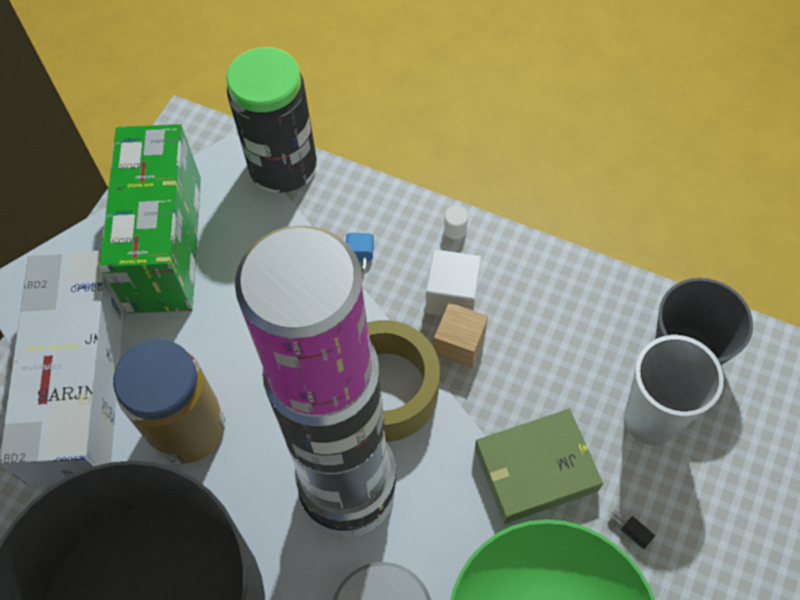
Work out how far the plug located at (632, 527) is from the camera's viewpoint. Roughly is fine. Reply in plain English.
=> Roughly 824 mm from the viewpoint.
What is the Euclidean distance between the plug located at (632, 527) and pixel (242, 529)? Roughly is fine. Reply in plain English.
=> Approximately 342 mm.
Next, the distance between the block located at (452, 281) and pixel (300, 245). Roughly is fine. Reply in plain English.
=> Somewhere around 415 mm.
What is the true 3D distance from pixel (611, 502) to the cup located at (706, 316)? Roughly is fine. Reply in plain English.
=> I'd say 200 mm.
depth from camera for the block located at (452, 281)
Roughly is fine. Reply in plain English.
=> Roughly 899 mm from the viewpoint.
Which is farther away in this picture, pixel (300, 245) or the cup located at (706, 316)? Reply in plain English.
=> It's the cup located at (706, 316).
